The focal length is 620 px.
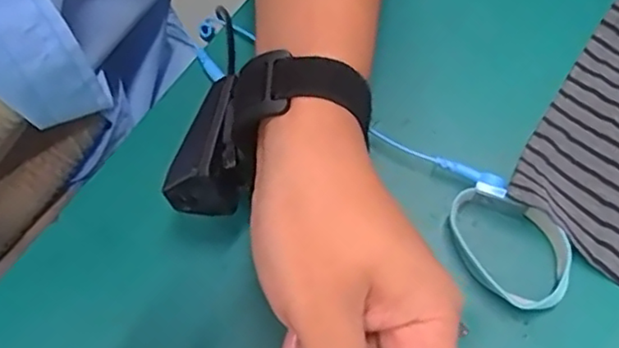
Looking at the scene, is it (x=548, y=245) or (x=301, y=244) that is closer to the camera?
(x=301, y=244)

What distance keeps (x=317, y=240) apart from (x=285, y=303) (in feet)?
0.085

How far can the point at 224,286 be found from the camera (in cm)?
33.7

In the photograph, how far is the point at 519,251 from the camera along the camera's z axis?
0.323 m

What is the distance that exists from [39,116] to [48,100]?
0.050 ft

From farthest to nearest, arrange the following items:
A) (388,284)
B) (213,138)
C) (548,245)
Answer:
(548,245)
(213,138)
(388,284)

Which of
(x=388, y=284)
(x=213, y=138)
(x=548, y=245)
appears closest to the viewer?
(x=388, y=284)

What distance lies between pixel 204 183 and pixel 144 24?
157 mm

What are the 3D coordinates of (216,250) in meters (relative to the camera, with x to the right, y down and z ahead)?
(-0.048, 0.040, 0.343)

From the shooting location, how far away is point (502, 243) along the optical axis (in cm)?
32.7

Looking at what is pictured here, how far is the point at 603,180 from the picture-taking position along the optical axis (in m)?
0.331

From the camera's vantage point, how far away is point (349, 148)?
0.255m

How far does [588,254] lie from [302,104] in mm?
176

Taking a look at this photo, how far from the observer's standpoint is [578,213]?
0.323 meters

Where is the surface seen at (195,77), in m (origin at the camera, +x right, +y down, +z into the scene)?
(-0.066, -0.058, 0.375)

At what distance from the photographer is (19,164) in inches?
15.43

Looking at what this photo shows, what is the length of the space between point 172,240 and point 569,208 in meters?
0.217

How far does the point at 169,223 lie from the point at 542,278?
203 millimetres

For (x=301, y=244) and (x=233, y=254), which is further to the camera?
(x=233, y=254)

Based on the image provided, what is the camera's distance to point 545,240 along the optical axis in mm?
322

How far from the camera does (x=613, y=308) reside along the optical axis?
0.308m

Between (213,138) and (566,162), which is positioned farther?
(566,162)

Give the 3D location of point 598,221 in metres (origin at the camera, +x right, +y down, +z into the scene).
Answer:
(0.158, 0.026, 0.322)
